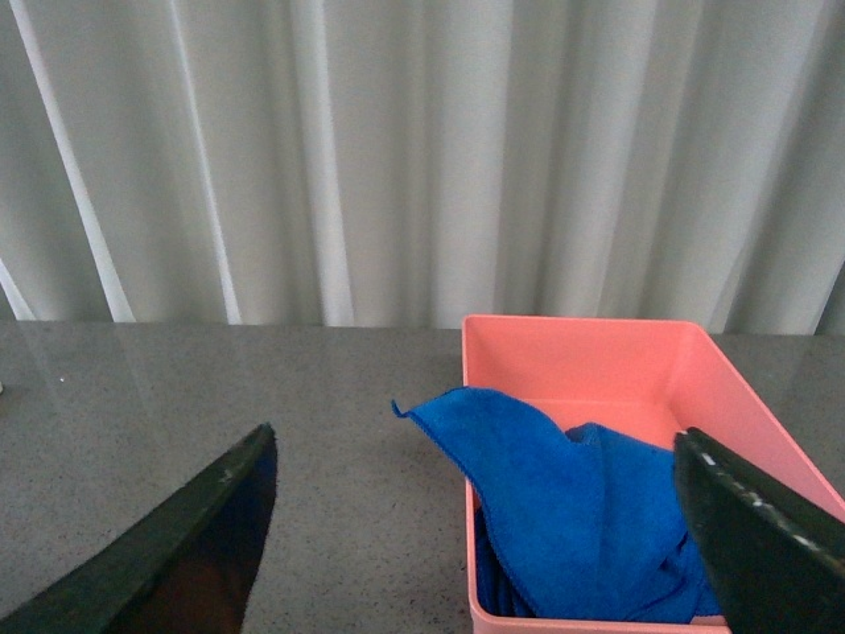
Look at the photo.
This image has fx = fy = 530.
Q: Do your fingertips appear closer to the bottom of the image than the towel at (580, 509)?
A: No.
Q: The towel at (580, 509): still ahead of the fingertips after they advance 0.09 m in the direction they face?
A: Yes
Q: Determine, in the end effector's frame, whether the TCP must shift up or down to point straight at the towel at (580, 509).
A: Move down.
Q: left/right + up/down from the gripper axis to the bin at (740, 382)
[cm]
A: Go 26.0 cm right and 19.5 cm down.
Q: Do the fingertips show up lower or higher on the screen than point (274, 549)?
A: The fingertips are higher in the image.
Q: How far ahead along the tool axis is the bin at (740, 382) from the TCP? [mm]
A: The bin at (740, 382) is 284 mm ahead.
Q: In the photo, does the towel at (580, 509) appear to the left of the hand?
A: No
